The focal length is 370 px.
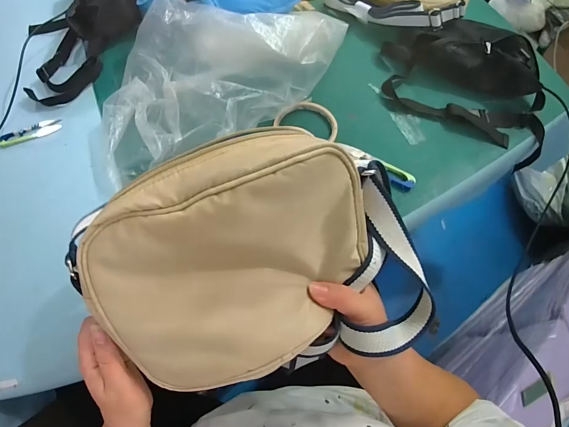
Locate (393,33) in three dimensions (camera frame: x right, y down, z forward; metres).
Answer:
(0.205, -0.321, 0.600)

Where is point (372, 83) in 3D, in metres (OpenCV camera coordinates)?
(0.144, -0.207, 0.564)

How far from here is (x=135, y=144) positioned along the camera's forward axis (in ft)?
1.612

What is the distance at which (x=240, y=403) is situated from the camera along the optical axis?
46.5 cm

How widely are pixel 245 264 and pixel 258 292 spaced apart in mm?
26

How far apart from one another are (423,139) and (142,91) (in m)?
0.422

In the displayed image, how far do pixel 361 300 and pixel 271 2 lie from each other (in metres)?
0.476

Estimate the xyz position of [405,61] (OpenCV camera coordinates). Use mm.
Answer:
(207, -247, 561)

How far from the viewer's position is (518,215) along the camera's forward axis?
137.3 cm

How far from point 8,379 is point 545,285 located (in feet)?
4.065

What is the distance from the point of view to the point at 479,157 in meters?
0.530

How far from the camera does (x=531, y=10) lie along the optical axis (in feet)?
3.919

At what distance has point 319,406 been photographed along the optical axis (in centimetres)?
44.3

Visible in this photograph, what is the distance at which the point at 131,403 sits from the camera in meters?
0.264

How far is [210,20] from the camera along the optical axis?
19.14 inches

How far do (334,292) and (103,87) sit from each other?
0.483 meters

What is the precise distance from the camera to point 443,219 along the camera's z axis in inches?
50.37
